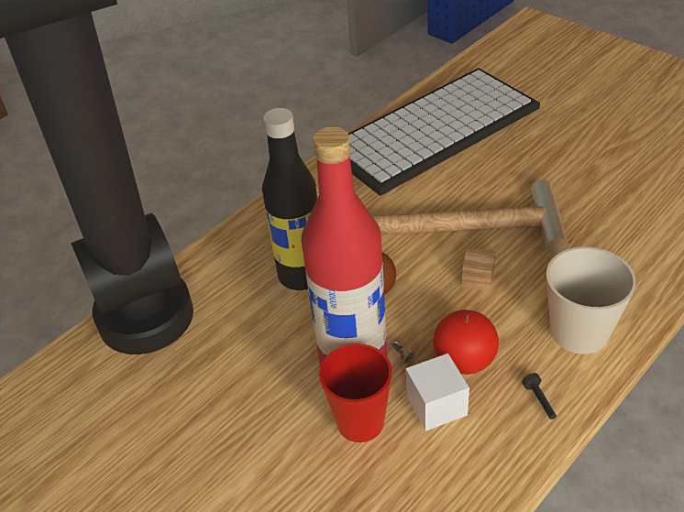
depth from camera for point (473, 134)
The z-distance from the camera to point (473, 134) is 1159 mm.
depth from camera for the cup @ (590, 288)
The z-distance from the camera to the cup @ (590, 288) is 906 mm.
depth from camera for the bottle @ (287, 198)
The z-distance from the camera to the bottle @ (287, 198) is 887 mm.
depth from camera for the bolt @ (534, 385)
The z-distance from the camera to the bolt @ (534, 385) is 848 mm.
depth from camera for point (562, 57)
The z-distance from the camera to point (562, 57) is 1310 mm.
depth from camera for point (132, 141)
The z-distance from the camera to point (132, 141) is 2644 mm.
